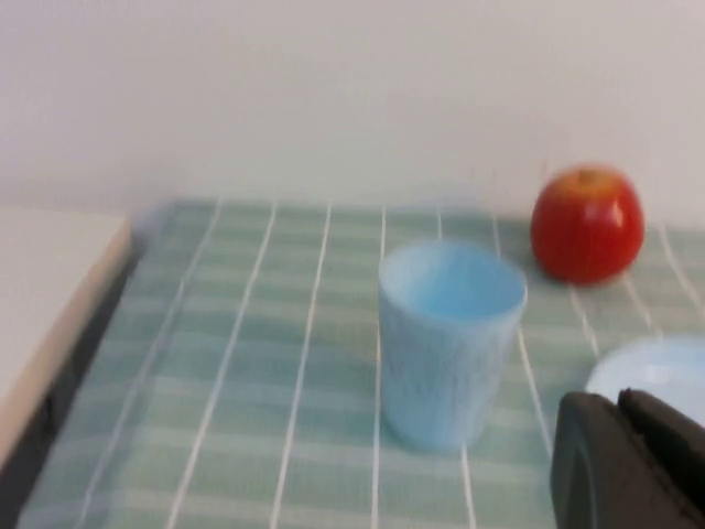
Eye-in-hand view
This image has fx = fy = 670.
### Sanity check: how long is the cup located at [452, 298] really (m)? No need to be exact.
about 0.12 m

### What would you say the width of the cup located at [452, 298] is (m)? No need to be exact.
about 0.07 m

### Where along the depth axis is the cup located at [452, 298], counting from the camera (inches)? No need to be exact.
about 15 in

